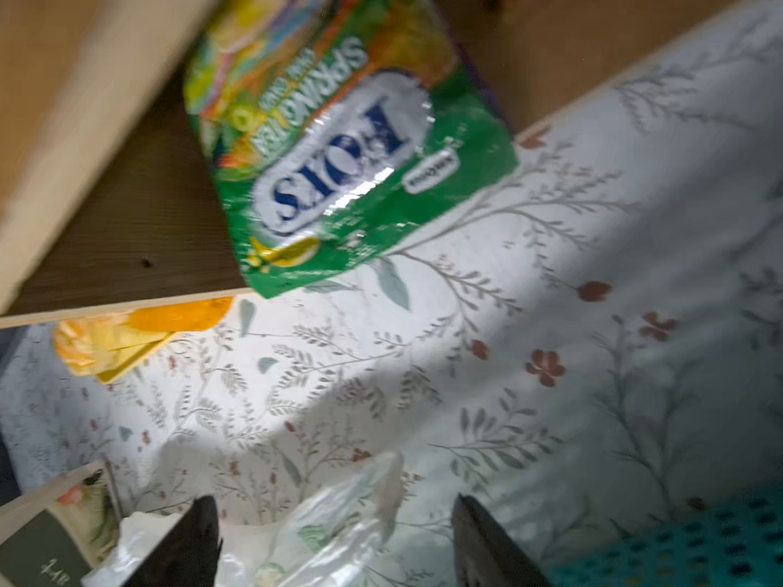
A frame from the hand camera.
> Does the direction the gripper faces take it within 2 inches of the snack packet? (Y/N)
N
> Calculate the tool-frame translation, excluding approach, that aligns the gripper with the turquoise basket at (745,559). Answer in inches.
5.1 inches to the right and 1.2 inches down
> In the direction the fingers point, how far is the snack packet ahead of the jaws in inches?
~4.1 inches
